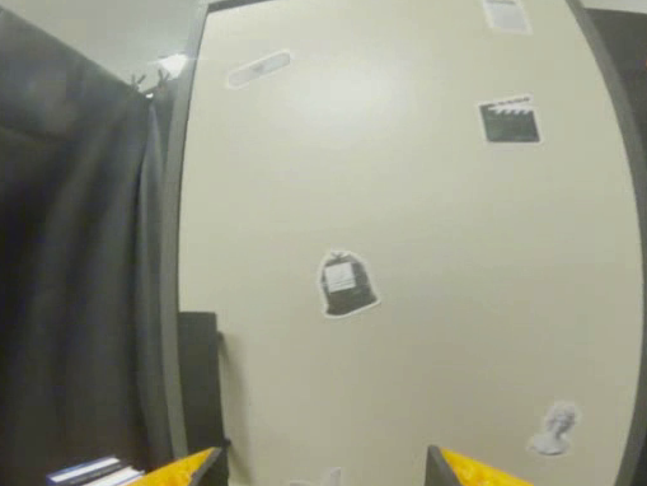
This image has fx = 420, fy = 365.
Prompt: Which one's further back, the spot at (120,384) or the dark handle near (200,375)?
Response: the spot at (120,384)

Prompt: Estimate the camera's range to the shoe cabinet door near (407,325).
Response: 24.0 cm

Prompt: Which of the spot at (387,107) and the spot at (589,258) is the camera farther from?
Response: the spot at (387,107)

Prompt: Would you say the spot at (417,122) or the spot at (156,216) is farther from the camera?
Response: the spot at (156,216)

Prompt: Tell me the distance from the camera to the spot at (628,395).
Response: 19.8 cm

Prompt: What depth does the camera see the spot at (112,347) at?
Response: 82.4 cm

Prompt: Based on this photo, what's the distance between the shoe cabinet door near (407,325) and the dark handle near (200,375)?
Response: 13.6 cm

